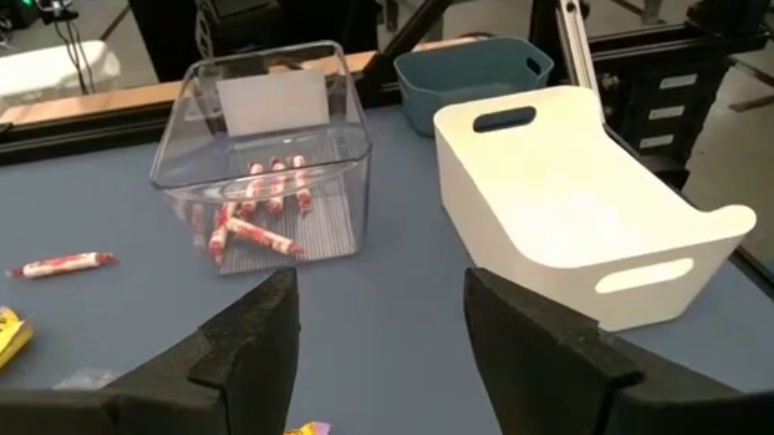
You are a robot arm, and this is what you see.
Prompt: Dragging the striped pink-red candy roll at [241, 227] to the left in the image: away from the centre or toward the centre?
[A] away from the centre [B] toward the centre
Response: A

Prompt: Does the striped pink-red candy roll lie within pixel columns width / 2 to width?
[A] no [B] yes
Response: A

